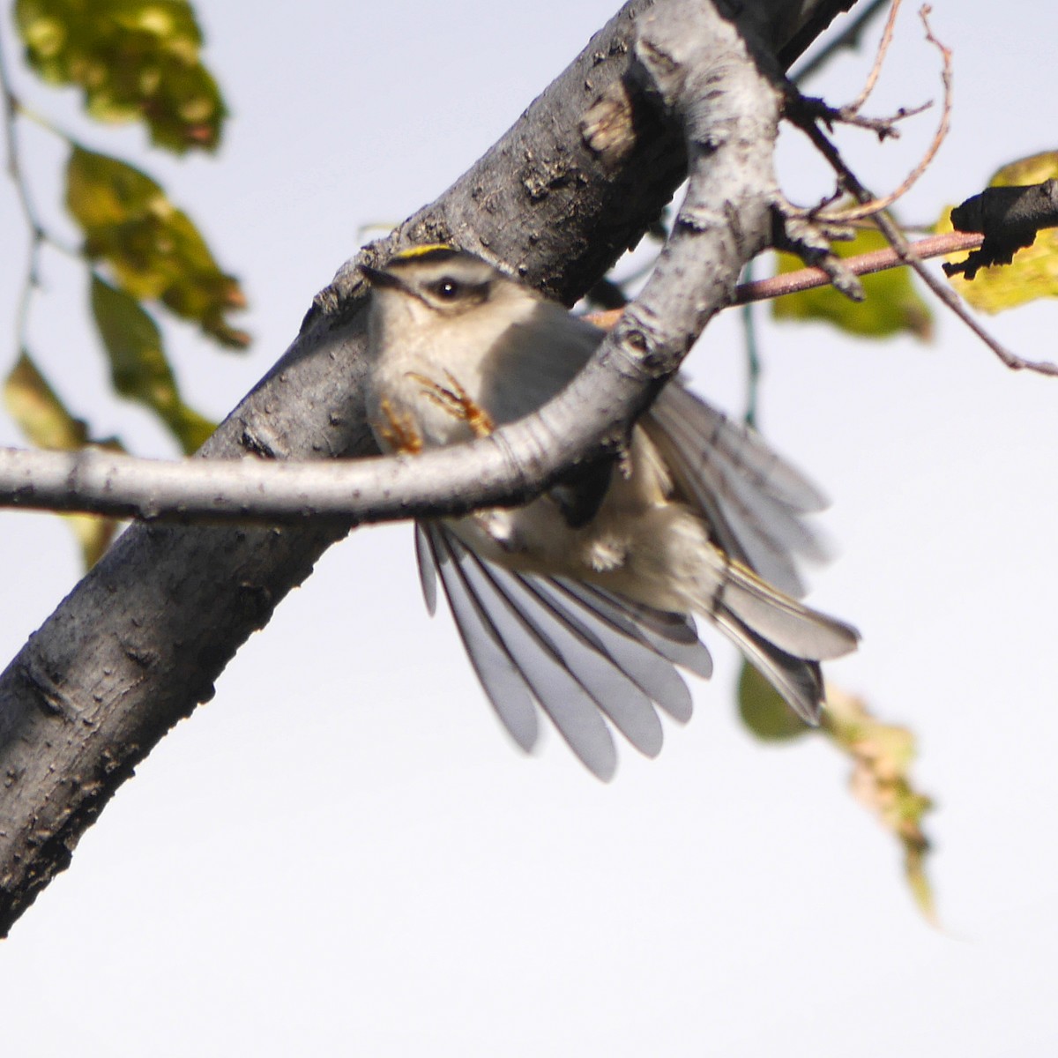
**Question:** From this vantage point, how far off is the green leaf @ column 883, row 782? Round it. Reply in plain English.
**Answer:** The green leaf @ column 883, row 782 sits about 13 in away.

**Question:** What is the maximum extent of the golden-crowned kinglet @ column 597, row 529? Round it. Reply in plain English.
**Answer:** close to 4 in

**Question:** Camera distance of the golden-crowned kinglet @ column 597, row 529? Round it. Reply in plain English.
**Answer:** Its depth is about 11 in.

